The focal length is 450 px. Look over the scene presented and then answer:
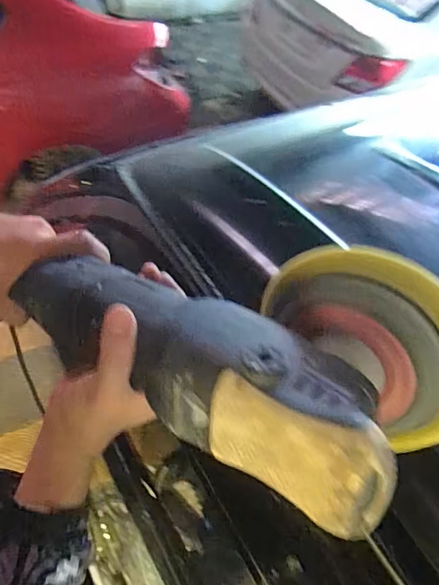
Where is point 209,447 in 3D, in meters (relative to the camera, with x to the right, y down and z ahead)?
(-0.007, 0.092, 0.267)

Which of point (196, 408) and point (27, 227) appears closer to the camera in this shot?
point (196, 408)

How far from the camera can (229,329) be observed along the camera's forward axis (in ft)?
0.890

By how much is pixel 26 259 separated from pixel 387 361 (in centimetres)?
27.9

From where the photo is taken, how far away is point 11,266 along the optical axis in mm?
352

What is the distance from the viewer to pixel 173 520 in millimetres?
719

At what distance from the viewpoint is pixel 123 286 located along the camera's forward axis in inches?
12.78

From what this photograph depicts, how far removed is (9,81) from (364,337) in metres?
2.421

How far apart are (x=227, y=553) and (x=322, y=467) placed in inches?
22.34

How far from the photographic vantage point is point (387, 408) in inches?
11.64

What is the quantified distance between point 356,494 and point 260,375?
7.0 cm

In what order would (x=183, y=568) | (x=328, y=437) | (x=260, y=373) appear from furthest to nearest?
(x=183, y=568) > (x=260, y=373) > (x=328, y=437)

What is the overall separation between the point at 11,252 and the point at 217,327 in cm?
19.3

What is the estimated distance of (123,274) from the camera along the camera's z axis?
33.9cm

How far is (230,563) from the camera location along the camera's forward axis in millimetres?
680

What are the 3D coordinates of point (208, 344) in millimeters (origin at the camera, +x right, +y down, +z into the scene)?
(-7, 30, 261)

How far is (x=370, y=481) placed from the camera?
0.208 meters

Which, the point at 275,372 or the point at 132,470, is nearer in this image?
the point at 275,372

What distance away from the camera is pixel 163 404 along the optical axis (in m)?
0.277

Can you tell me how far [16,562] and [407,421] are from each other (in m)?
0.276

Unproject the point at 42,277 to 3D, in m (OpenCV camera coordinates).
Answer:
(-0.140, -0.012, 0.342)

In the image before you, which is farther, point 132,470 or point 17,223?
point 132,470

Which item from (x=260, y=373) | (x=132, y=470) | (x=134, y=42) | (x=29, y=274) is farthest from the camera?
(x=134, y=42)
